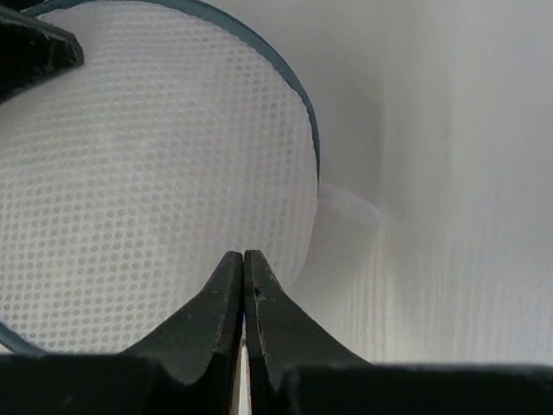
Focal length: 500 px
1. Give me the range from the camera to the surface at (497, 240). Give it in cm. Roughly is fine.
24 cm
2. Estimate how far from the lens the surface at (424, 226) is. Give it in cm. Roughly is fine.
26 cm
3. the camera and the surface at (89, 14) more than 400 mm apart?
no
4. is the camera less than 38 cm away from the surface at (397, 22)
yes
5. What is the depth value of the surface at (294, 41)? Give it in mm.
292 mm
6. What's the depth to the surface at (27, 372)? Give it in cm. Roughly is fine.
3 cm
